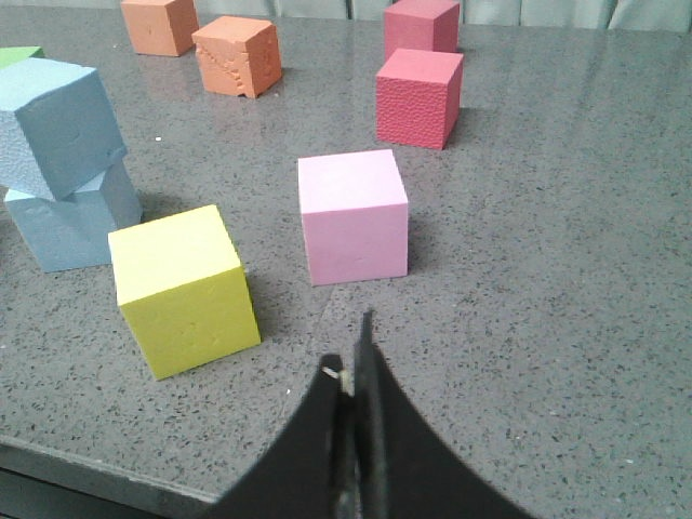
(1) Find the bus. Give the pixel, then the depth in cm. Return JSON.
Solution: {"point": null, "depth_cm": null}
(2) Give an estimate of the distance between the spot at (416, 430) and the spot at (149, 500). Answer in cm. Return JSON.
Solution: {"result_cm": 22.5}
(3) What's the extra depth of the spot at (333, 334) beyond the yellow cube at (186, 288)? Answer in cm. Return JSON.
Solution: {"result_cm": 4.7}
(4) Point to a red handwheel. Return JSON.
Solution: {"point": null}
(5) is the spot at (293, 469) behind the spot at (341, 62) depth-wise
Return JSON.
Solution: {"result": false}
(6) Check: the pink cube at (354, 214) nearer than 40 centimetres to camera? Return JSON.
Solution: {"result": true}
